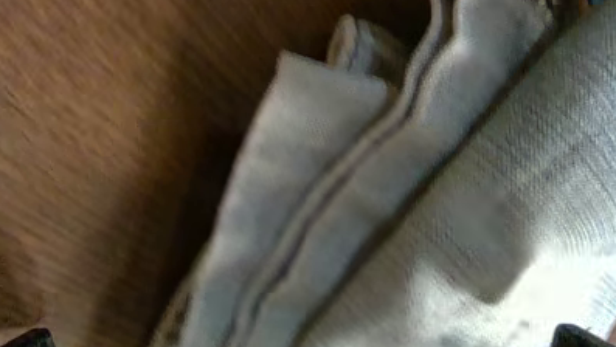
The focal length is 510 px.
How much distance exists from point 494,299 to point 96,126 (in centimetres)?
8.7

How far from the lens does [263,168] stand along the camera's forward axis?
10.1 cm

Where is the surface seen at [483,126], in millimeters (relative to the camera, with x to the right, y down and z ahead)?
(34, -9, 99)

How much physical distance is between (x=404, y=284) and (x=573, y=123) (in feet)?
0.141

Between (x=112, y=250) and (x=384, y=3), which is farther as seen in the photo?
(x=384, y=3)

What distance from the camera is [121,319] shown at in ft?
0.383

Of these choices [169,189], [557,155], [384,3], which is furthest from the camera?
[384,3]

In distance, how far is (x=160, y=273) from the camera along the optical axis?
12.0cm

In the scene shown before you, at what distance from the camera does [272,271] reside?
10.2 cm

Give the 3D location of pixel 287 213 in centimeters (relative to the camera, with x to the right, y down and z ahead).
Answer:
(-0.4, 0.8, 10.3)

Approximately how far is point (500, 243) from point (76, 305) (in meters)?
0.090

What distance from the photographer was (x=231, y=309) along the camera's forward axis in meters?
0.104

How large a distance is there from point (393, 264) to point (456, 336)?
0.022 m

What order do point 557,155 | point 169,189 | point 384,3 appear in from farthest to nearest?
1. point 384,3
2. point 169,189
3. point 557,155

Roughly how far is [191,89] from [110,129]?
2.0 cm

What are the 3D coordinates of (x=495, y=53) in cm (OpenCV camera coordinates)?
(3.7, -2.4, 9.9)

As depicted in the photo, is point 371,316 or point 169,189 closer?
point 371,316

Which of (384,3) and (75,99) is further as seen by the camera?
(384,3)

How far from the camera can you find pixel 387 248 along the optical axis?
98 millimetres

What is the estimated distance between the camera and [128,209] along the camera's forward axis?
0.369 ft

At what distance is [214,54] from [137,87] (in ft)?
0.064

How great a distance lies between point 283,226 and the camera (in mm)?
103

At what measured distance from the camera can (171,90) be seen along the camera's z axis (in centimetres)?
11.3
